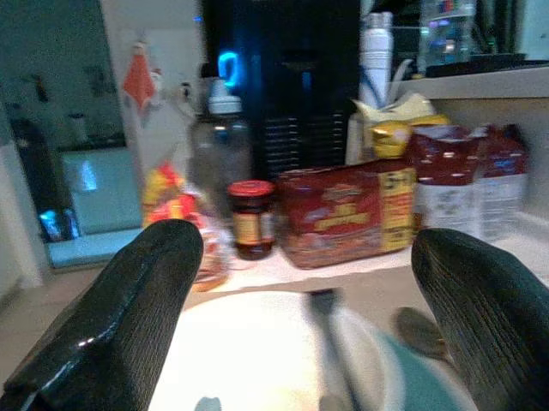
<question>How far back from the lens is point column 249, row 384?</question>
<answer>~26.3 cm.</answer>
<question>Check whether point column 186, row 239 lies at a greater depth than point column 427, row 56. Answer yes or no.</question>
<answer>No.</answer>
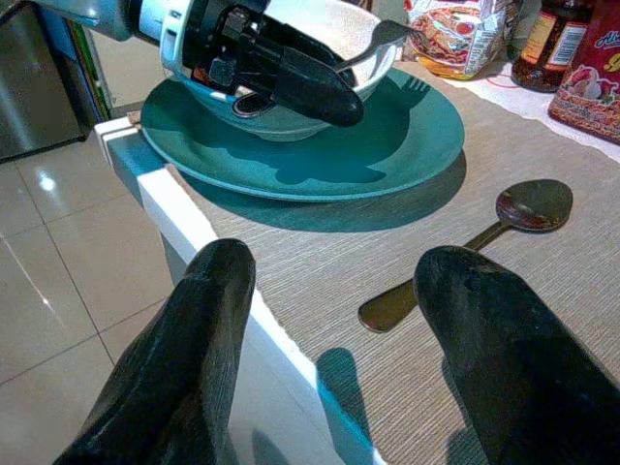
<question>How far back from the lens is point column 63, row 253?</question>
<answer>~122.5 cm.</answer>
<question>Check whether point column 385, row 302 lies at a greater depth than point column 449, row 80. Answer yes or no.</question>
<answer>No.</answer>
